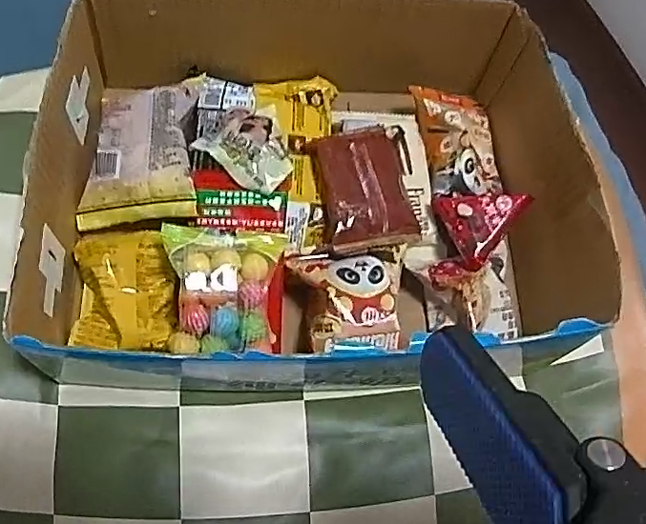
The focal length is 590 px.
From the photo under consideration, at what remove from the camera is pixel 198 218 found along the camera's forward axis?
354mm

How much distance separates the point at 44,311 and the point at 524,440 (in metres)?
0.288

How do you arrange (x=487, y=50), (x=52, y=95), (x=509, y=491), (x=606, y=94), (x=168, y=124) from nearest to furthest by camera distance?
(x=509, y=491)
(x=52, y=95)
(x=168, y=124)
(x=487, y=50)
(x=606, y=94)

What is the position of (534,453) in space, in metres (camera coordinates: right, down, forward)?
(0.033, 0.030, 0.083)

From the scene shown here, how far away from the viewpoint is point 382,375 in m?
0.337

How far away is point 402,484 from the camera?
356 mm

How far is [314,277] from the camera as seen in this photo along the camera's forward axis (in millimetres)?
354

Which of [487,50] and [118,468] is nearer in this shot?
[118,468]

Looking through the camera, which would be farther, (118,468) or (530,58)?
(530,58)

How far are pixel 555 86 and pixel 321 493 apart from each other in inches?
11.96

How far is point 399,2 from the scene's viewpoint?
38.3cm

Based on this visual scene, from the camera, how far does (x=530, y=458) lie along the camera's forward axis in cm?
8.3

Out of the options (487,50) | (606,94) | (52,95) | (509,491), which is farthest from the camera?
(606,94)

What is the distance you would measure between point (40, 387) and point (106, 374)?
6.3 centimetres

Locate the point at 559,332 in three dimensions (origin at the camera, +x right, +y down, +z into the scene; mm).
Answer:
(127, 41, 293)

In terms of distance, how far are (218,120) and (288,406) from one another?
19.9 cm

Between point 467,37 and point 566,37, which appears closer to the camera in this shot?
point 467,37

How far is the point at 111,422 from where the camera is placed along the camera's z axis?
0.340m

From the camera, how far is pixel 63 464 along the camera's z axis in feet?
1.060

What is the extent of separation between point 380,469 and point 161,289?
7.06 inches

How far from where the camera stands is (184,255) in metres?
0.324

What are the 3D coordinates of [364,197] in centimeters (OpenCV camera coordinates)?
(2.8, -4.1, 37.9)

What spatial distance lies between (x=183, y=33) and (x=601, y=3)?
77.21 inches
